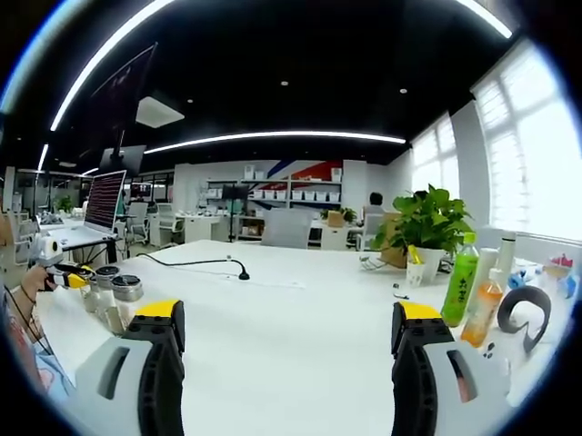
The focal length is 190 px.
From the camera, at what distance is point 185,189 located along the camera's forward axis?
5.17 m

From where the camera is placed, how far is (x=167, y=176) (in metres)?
4.98

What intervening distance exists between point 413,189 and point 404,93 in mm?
2225

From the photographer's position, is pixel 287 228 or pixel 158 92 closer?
pixel 287 228

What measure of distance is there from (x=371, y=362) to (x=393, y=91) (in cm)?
298.7

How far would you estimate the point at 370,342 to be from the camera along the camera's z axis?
274 millimetres

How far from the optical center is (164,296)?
1.266 ft

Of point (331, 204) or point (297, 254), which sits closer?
point (297, 254)

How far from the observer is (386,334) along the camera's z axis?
292 mm

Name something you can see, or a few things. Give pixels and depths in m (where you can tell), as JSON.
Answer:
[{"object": "potted plant", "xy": [427, 222], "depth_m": 0.529}, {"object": "green drink bottle", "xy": [460, 280]}]

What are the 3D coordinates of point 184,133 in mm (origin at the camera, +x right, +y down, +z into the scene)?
(-2407, -1897, 3614)

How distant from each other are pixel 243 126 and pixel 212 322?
391.8 cm

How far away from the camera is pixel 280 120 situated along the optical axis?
10.906 ft

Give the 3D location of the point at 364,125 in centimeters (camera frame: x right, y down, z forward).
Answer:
(146.4, -178.3, 324.6)

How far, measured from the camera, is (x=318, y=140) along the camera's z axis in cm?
450.5

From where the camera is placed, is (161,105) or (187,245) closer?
(187,245)

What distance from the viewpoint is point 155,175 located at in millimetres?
4932

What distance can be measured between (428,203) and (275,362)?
0.68 metres
